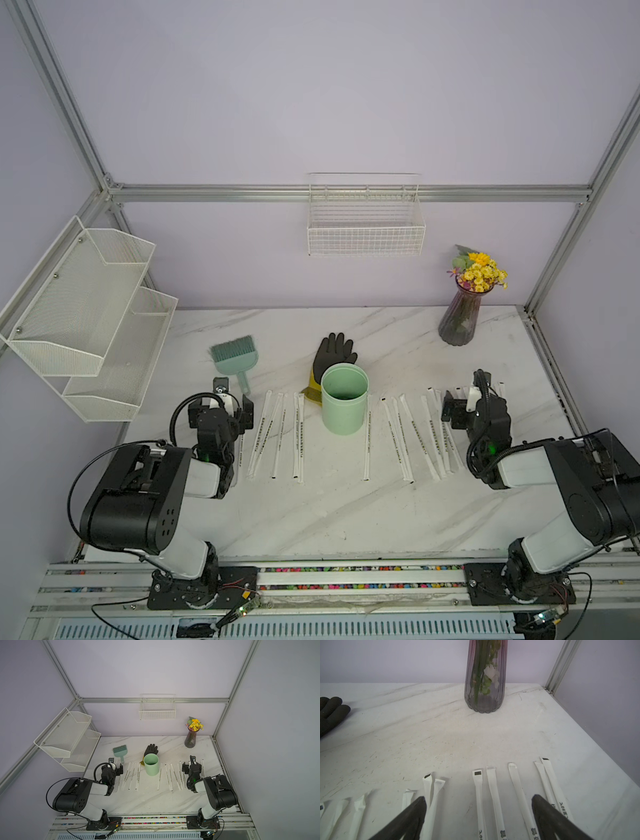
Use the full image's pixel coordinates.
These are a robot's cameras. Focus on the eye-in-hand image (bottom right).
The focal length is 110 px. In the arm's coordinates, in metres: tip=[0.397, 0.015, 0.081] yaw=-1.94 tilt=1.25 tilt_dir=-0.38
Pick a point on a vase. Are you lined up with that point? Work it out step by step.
Vase: at (484, 692)
Going straight down, the gripper lands at: (476, 820)
Gap right in the picture ≈ 0.012 m
Gap up in the picture ≈ 0.212 m
Picture right, in the arm's axes = (cos(yaw), sin(yaw)) = (cos(-1.94), sin(-1.94)) = (-0.361, -0.933)
Picture up, in the arm's axes = (-sin(yaw), cos(yaw)) = (0.933, -0.361)
Move = gap right × picture right + gap up × picture up = 0.012 × (-0.361, -0.933) + 0.212 × (0.933, -0.361) = (0.193, -0.088) m
Goal = tip + move = (0.397, 0.015) + (0.193, -0.088) = (0.590, -0.073) m
Length of the move = √(0.193² + (-0.088)²) = 0.212 m
Lined up (within 0.02 m)? 0.212 ≥ 0.02, so no
